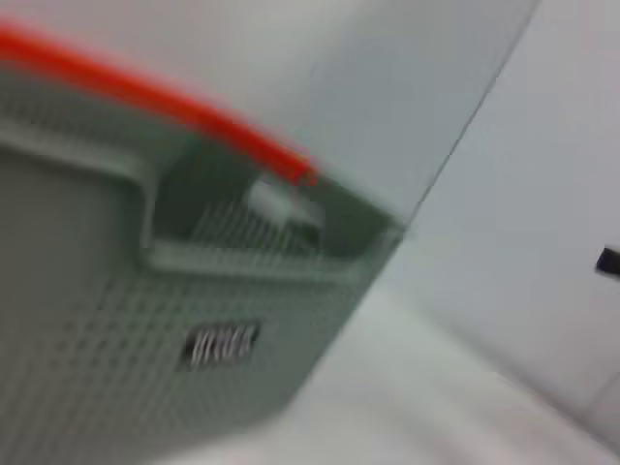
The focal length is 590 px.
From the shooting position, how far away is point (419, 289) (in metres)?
0.996

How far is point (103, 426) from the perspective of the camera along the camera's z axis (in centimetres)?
28.5

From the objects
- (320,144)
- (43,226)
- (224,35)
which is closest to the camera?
(43,226)

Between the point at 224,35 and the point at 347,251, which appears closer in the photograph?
the point at 347,251

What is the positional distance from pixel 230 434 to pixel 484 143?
708 mm

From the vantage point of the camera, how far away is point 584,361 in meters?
0.871

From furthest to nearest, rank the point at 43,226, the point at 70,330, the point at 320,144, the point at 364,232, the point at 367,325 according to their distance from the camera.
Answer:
the point at 367,325, the point at 320,144, the point at 364,232, the point at 70,330, the point at 43,226

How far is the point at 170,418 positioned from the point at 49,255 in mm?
141

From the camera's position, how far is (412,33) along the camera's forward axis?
73.8 centimetres

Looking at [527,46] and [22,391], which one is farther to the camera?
[527,46]

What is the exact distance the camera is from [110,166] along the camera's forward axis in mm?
207

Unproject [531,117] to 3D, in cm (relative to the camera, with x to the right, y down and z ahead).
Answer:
(34.9, -18.3, 91.2)

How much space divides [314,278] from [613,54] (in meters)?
0.737

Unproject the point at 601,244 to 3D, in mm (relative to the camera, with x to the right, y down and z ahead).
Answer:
(430, 12, 862)

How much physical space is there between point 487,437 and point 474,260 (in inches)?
13.38

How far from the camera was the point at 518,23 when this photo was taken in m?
0.910

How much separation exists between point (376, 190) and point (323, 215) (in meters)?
0.377

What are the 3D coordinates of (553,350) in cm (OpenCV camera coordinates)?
(37.4, 17.0, 89.2)

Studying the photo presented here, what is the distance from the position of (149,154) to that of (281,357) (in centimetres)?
25.2

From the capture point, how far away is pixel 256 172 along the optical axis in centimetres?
54.8

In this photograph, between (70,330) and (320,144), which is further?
(320,144)

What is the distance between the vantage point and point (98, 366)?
26.2 centimetres

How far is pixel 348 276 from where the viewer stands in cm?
37.6
